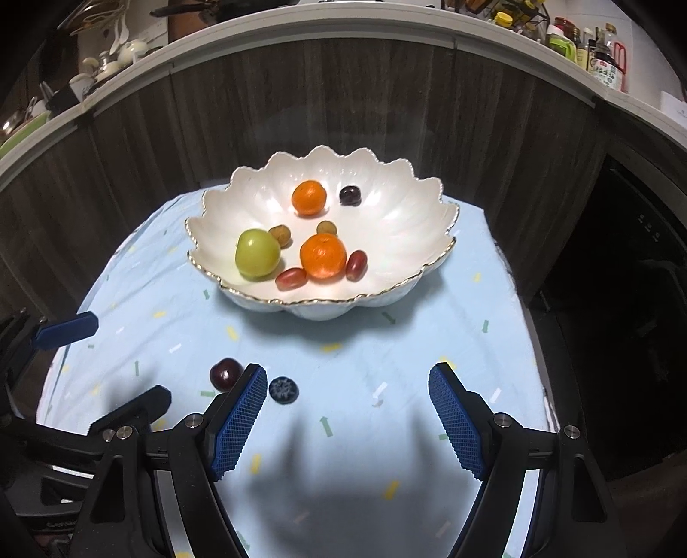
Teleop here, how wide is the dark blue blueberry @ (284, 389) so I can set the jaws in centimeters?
2.3 cm
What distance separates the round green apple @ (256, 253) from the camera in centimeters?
23.3 cm
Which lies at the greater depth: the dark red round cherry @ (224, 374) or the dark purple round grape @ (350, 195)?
the dark purple round grape
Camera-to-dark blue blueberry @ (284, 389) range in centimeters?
18.3 cm
